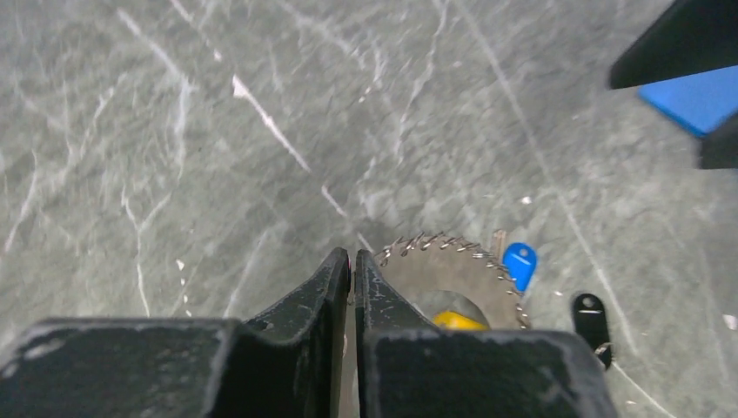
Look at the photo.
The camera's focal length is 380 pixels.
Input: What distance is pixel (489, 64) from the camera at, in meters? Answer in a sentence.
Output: The estimated depth of pixel (489, 64) from the camera is 0.323 meters.
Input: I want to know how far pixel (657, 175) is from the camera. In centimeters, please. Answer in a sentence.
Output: Pixel (657, 175) sits 30.0 centimeters from the camera.
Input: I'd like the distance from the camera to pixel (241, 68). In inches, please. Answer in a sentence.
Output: Measured from the camera, pixel (241, 68) is 11.4 inches away.
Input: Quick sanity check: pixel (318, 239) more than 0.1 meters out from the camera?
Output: yep
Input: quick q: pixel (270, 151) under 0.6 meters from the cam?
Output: yep
